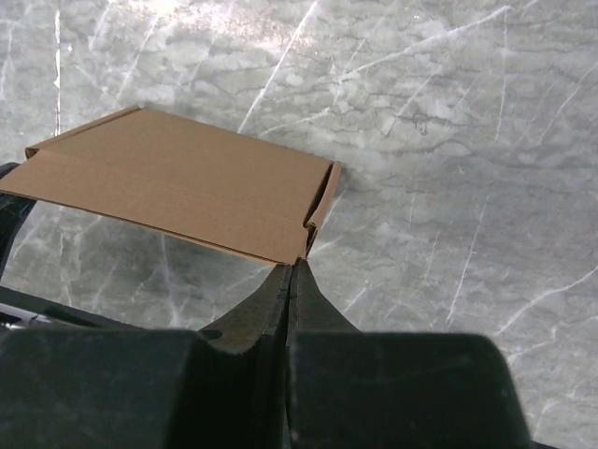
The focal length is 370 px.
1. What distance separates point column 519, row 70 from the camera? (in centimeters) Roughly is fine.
20 cm
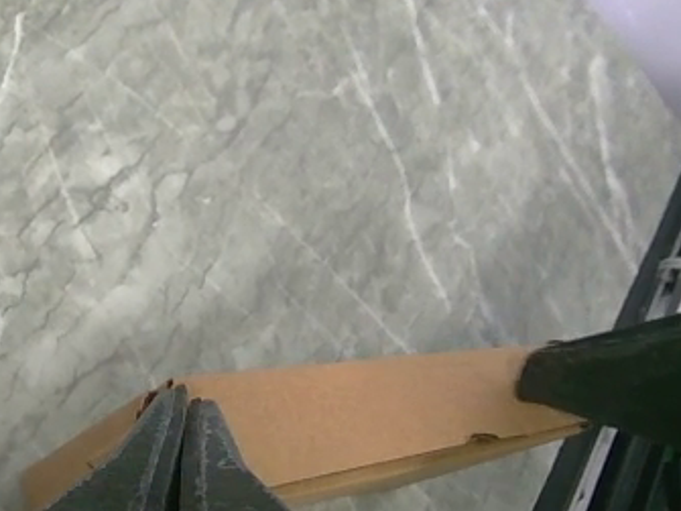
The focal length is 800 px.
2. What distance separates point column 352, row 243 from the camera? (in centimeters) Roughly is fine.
32 cm
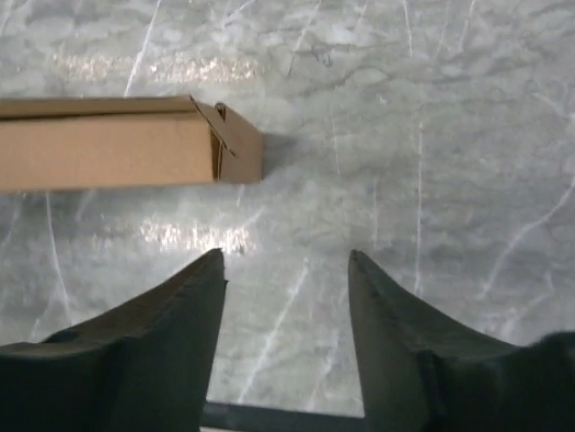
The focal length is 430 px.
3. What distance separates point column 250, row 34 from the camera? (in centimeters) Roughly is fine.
22 cm
